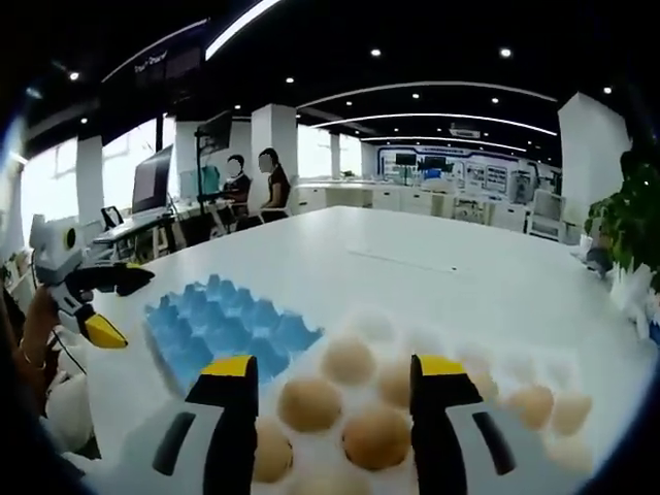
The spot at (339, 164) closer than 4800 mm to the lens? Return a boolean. false
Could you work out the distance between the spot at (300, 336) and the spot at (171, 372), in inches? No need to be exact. About 6 in apart.
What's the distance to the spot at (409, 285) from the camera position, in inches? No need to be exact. Roughly 14 in.
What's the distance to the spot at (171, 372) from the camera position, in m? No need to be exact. Looks like 0.16 m.
